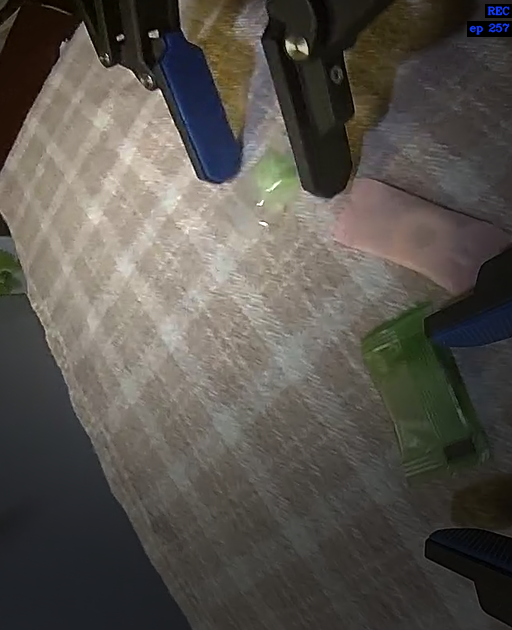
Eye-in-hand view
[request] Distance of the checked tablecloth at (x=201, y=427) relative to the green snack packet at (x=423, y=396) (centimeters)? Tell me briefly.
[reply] About 9.3 cm.
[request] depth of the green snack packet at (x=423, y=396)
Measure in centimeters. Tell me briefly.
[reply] Roughly 12.3 cm.
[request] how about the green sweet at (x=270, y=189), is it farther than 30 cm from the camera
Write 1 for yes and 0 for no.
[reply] 0
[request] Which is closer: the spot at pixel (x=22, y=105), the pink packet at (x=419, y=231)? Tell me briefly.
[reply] The pink packet at (x=419, y=231) is closest.
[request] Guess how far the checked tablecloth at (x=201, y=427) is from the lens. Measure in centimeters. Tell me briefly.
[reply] Estimated at 18.4 cm.
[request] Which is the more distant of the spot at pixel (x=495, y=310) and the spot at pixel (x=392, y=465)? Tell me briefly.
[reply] Farther: the spot at pixel (x=392, y=465)
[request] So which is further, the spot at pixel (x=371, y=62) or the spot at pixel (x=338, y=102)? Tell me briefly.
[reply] My answer is the spot at pixel (x=371, y=62).
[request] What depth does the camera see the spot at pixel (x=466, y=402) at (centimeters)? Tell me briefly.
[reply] It's roughly 11.7 cm from the lens.
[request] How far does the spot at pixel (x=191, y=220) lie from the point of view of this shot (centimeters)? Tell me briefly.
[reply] Depth: 19.3 cm.
